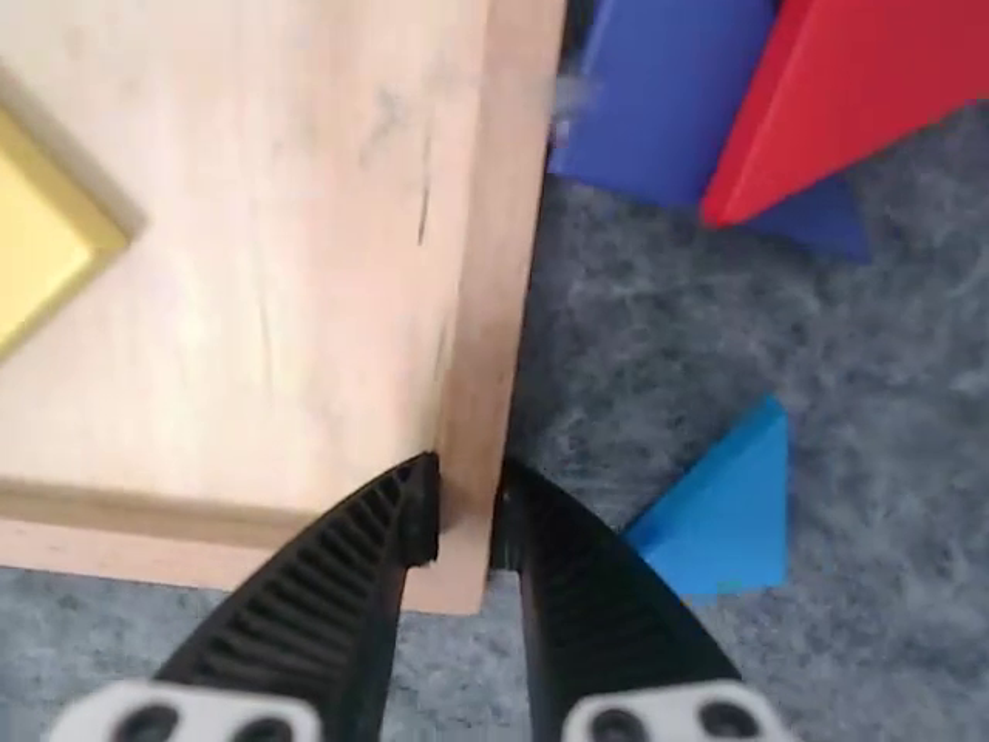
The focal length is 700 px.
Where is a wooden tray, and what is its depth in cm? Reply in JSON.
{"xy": [499, 232], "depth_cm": 10.8}
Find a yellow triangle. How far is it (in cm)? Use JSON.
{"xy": [39, 232], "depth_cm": 11.2}
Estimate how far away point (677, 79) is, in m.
0.097
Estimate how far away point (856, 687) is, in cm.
13.9
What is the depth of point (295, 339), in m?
0.126
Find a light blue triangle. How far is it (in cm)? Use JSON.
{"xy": [717, 503], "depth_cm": 11.8}
